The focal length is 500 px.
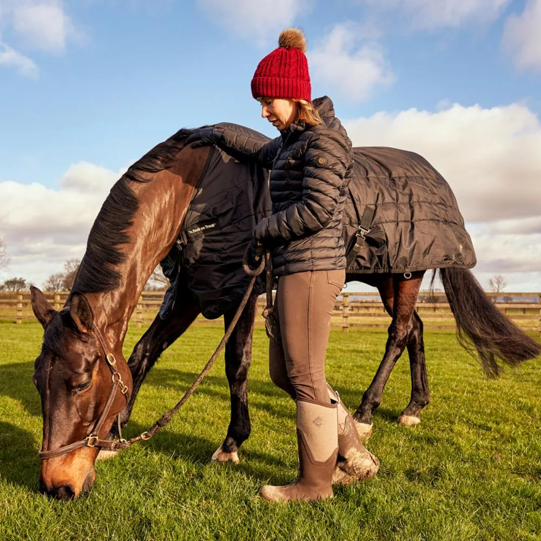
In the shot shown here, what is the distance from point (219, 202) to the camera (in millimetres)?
3406

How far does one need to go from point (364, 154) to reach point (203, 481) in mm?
3161

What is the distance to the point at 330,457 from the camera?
8.38ft

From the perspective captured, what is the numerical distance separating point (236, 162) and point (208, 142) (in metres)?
0.25

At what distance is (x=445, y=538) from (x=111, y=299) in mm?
2097

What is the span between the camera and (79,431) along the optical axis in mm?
2596

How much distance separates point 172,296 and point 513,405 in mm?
3927

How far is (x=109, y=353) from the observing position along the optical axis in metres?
2.73

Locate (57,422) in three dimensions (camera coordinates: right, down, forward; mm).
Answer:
(-1094, 781, 2545)

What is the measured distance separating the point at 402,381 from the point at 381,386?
2.81m

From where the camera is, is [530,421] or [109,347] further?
[530,421]

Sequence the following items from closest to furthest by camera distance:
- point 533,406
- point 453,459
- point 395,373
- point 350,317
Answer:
point 453,459, point 533,406, point 395,373, point 350,317

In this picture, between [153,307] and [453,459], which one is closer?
[453,459]

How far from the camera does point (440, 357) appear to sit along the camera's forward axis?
10.2 m

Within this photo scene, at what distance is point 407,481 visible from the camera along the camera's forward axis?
9.64 ft

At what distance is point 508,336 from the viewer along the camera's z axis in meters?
4.81

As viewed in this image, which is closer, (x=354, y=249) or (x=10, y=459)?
(x=10, y=459)

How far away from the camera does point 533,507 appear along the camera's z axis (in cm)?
266

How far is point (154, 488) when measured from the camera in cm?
279

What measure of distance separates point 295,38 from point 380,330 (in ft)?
55.9

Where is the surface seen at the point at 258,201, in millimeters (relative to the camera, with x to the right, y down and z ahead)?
(-81, -482, 3467)

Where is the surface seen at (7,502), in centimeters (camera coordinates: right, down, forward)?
(-139, 122, 262)

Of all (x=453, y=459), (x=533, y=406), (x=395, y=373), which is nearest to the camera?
(x=453, y=459)
